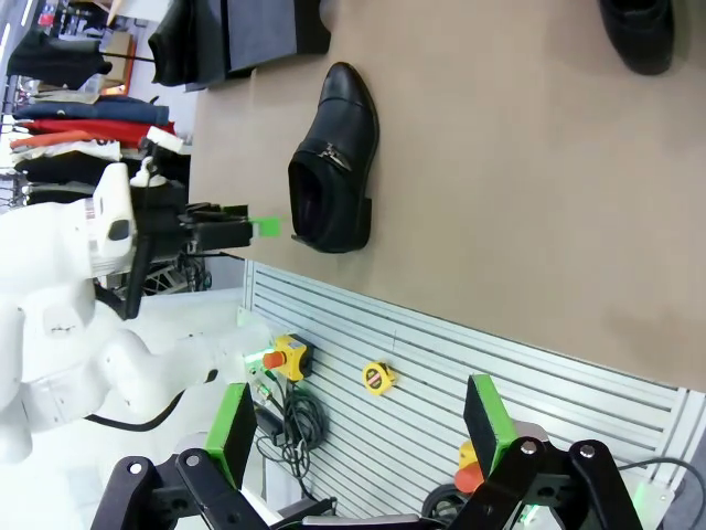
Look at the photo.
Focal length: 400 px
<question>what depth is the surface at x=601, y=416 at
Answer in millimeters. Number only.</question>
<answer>452</answer>
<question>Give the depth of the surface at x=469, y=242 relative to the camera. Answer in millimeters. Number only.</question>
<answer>444</answer>
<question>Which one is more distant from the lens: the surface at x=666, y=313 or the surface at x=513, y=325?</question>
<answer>surface at x=513, y=325</answer>
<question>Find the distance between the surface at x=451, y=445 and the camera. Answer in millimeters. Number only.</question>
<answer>636</answer>
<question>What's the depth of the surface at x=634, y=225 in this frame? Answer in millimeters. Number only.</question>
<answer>312</answer>
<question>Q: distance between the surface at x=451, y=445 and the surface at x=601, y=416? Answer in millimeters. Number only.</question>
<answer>270</answer>
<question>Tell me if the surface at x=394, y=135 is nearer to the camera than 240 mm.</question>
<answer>nope</answer>
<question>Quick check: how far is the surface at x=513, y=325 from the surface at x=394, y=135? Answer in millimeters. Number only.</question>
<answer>283</answer>
